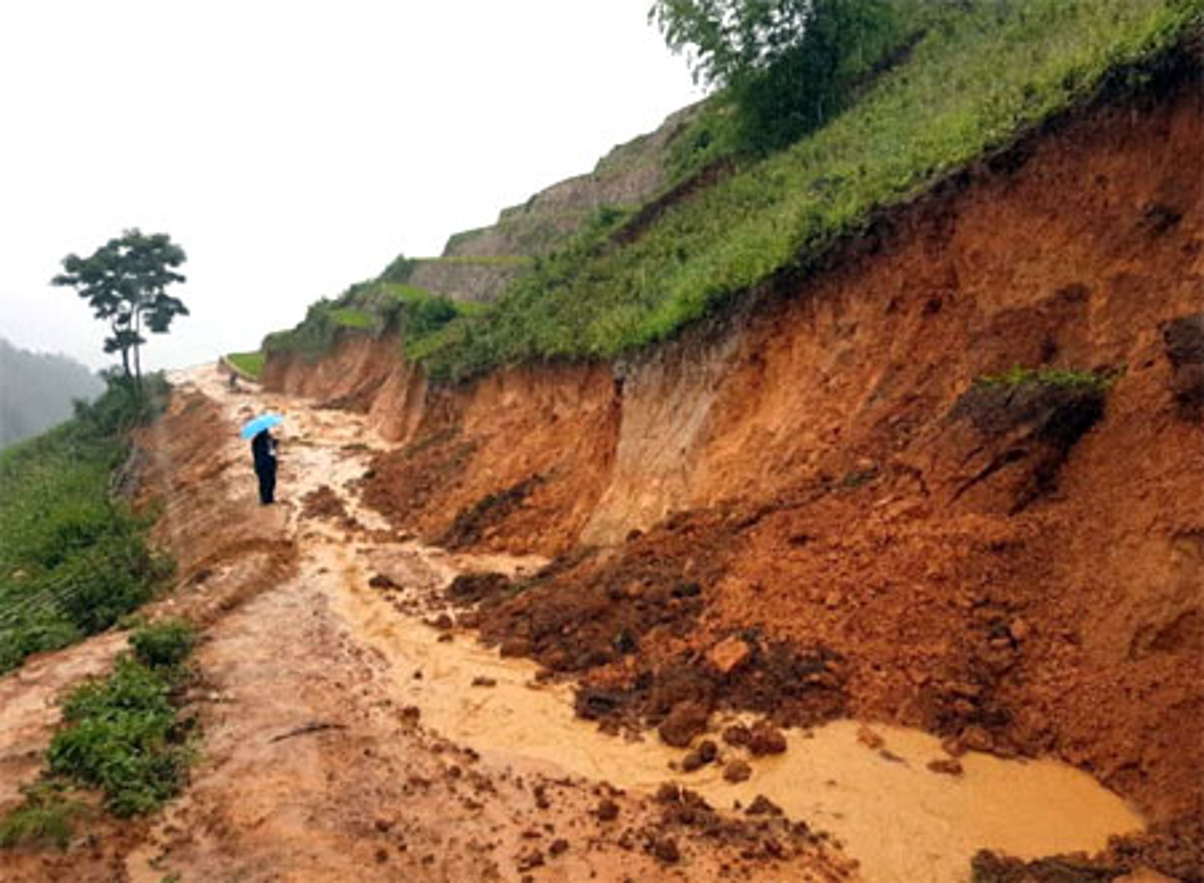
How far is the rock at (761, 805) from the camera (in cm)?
522.3
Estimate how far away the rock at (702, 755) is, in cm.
587.1
